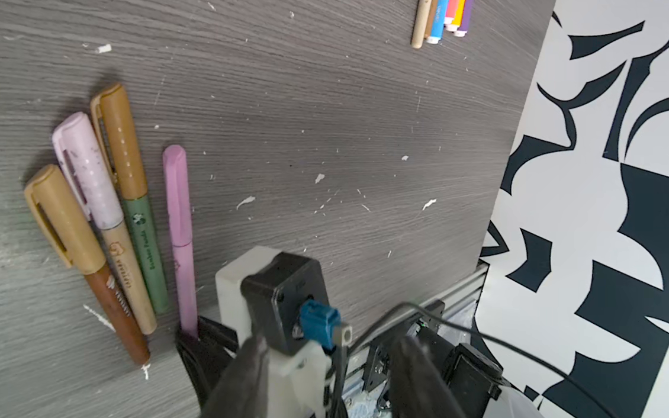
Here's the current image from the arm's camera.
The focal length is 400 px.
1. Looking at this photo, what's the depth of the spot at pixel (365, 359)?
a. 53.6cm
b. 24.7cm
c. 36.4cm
a
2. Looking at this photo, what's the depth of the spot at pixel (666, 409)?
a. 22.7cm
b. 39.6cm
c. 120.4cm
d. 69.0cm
d
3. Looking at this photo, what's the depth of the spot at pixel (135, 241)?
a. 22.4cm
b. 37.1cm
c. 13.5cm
a
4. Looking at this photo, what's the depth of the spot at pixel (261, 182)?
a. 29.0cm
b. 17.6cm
a
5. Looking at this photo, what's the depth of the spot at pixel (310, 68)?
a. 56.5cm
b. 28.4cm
b
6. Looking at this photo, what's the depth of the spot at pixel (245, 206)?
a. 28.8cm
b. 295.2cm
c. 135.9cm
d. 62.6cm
a
